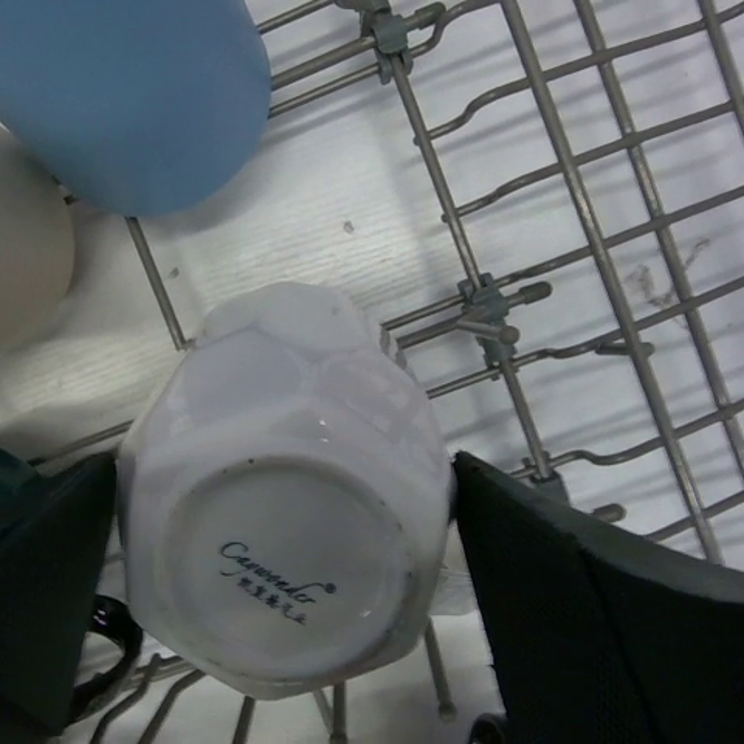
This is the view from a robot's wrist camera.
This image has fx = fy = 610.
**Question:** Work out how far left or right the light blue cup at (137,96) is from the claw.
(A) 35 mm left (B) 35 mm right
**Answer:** (A)

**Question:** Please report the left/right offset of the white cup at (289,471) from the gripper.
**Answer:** 2 mm right.

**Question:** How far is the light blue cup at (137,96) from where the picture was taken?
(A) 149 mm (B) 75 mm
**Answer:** (A)

